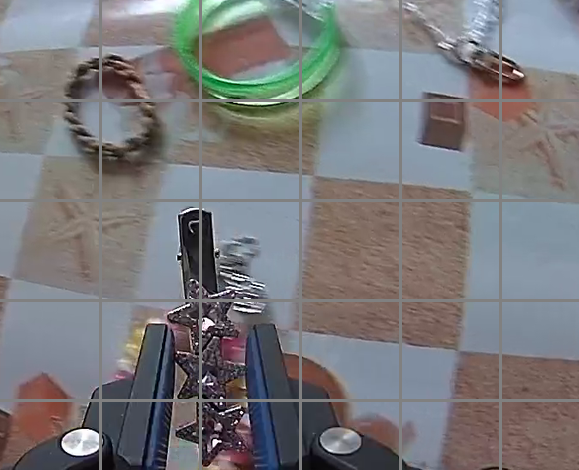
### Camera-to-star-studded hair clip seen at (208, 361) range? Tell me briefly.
That's 5.0 in.

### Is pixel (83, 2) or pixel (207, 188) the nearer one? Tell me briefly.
Pixel (207, 188) is nearer.

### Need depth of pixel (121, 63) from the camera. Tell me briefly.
That's 9.5 in.

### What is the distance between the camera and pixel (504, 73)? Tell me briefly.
Maybe 8.7 in.

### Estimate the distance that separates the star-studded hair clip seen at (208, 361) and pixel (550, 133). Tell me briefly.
About 7.0 in, straight-line.

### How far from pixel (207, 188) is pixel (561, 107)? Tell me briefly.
Approximately 6.5 in.

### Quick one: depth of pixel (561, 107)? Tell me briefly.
It's 8.4 in away.

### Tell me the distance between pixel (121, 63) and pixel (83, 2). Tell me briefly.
Close to 2.5 in.

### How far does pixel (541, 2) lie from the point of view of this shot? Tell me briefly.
I'd say 9.0 in.

